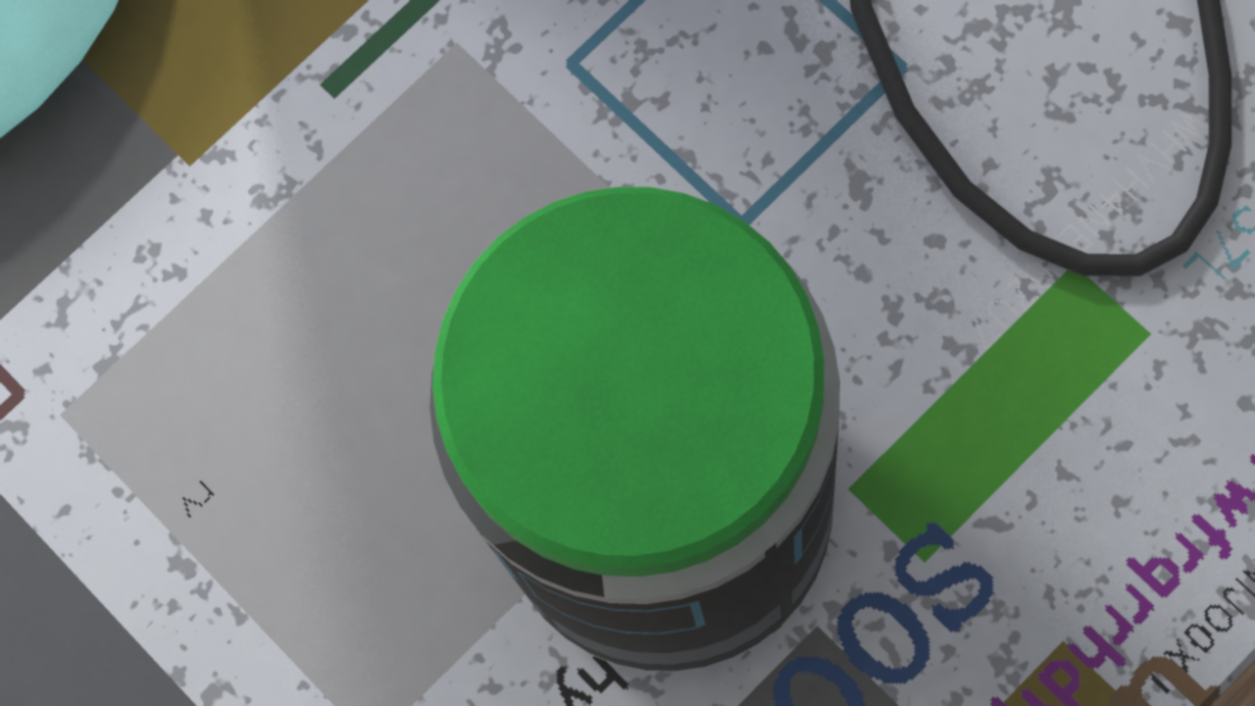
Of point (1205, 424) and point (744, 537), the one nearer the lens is point (744, 537).
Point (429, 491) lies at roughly 24.1 inches from the camera.
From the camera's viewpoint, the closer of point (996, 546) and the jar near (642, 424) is the jar near (642, 424).
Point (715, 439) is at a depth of 18.1 inches.
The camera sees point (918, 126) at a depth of 24.4 inches.
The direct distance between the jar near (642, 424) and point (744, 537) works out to 1.2 inches.
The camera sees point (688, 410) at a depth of 18.1 inches.
